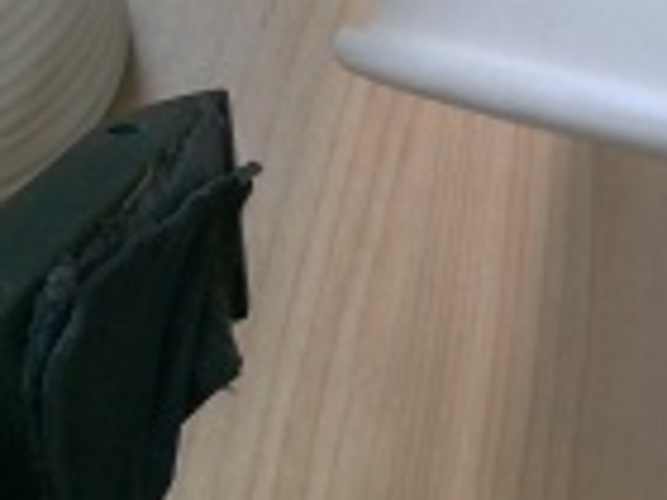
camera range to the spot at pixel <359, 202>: 19.7 centimetres
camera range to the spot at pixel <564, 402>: 18.5 centimetres
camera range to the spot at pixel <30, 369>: 7.1 centimetres
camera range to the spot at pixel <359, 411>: 18.4 centimetres
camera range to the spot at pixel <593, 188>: 19.9 centimetres
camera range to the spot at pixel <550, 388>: 18.6 centimetres
